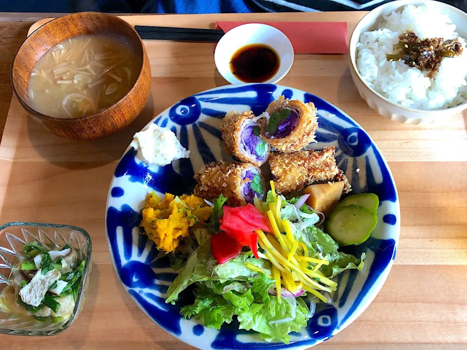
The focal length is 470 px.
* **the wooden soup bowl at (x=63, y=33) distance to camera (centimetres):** 40
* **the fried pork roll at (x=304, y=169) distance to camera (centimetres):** 39
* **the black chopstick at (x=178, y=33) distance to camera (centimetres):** 47
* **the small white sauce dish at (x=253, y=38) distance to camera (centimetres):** 45
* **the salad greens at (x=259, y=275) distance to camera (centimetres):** 34
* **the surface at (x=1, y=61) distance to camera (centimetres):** 49
